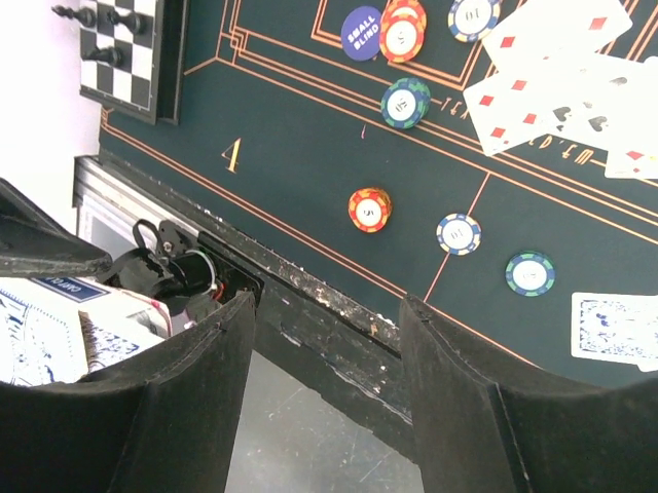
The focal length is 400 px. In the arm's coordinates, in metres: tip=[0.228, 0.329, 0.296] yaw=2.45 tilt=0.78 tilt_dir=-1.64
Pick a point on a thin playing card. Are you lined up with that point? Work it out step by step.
Thin playing card: pixel (613, 326)
Spot straight below the gripper: (474, 209)
Error right in the image ≈ 0.125 m
Error up in the image ≈ -0.093 m
Image right, in the arm's axes = (cos(yaw), sin(yaw)) = (cos(2.45), sin(2.45)) = (-0.770, 0.638)
Image up, in the arm's axes = (-sin(yaw), cos(yaw)) = (-0.638, -0.770)
Move = error right × image right + error up × image up = 0.125 × (-0.770, 0.638) + (-0.093) × (-0.638, -0.770) = (-0.037, 0.151) m
Goal = tip + move = (0.228, 0.329) + (-0.037, 0.151) = (0.191, 0.480) m
Distance to move = √((-0.037)² + 0.151²) = 0.155 m
Lined up (within 0.02 m)? 0.155 ≥ 0.02, so no
